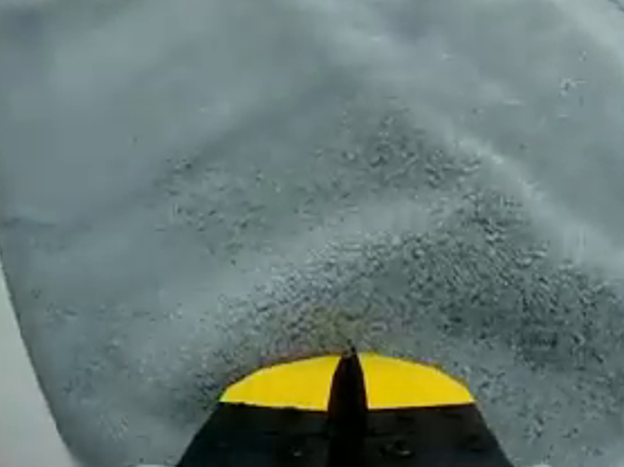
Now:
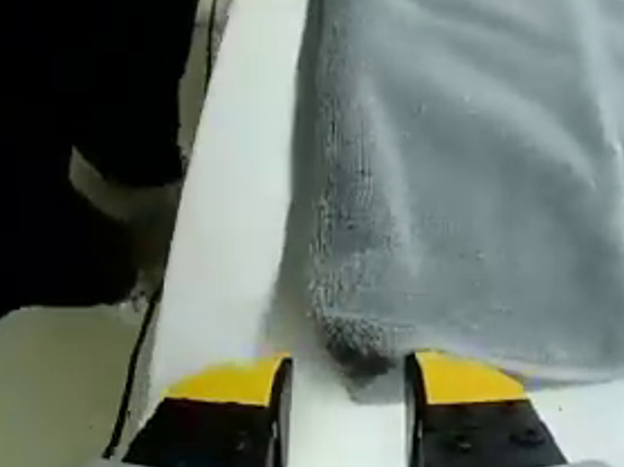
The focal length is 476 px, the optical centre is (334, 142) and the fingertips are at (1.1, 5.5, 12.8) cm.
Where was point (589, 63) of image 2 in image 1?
[368, 70]
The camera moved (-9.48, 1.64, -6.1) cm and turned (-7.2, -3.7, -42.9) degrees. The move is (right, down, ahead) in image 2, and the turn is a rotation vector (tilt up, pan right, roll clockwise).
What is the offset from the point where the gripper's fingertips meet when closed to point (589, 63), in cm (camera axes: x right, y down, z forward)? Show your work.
Match in image 1: (368, 70)
Lens distortion: too large to triangulate
Depth by eye: about 23.6 cm
Right of the camera: about 14.2 cm
Down from the camera: about -4.4 cm
From the fingertips = (right, down, depth) - fingertips = (14.2, -4.4, 23.6) - (1.1, 5.5, 12.8) = (13.1, -9.9, 10.8) cm
Is that point where the fingertips would close? no
